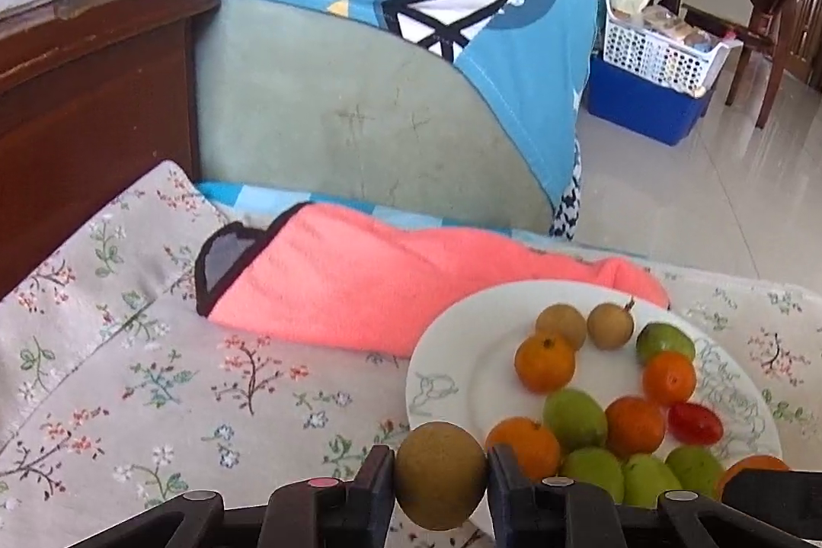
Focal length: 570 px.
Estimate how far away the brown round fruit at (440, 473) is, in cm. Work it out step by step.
Actual size ≈ 2.7 cm
Endpoints: (440, 422), (440, 530)
Size in pixels = 530 − 422 = 108 px
Depth = focal length × actual size / size in pixels = 570 × 2.7 / 108 = 14.2 cm
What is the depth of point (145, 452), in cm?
23.5
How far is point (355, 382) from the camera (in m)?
0.291
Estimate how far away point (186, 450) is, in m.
0.239
